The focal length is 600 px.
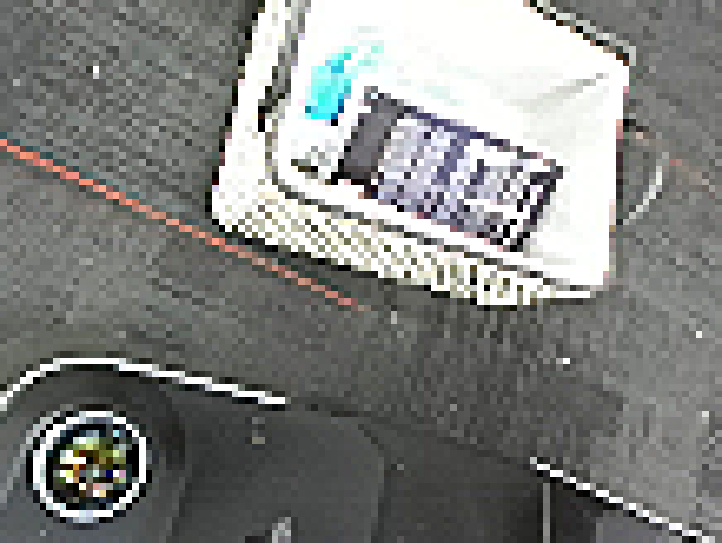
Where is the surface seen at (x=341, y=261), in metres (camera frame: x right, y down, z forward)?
(-0.022, -0.011, 0.673)

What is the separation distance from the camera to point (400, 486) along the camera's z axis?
1.427 feet

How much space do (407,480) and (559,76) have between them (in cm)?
51.6

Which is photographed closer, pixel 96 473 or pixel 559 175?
pixel 96 473

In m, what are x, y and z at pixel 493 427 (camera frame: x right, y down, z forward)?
(0.170, 0.200, 0.754)

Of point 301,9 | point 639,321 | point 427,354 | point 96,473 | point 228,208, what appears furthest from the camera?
point 639,321

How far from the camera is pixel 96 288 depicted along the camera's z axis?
0.57m

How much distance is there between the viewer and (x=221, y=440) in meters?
0.34

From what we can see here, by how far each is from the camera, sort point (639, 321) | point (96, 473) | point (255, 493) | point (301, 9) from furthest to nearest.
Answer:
point (639, 321)
point (301, 9)
point (255, 493)
point (96, 473)

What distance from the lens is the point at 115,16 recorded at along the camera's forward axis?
0.61m

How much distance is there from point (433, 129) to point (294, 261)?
207mm

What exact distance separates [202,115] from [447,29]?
287 millimetres

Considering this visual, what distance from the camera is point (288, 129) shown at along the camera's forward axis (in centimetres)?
49.7

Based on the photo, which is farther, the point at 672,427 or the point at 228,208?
the point at 672,427

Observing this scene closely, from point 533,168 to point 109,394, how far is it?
498 millimetres

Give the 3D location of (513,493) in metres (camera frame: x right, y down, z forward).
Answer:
(0.126, 0.184, 0.482)

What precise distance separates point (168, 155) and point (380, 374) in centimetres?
33.5

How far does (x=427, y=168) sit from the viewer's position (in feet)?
2.03

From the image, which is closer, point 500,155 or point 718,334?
point 500,155

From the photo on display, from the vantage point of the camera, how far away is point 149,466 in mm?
316

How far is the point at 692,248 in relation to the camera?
3.180ft

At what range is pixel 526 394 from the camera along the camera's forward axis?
30.86 inches

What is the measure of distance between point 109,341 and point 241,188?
195 millimetres
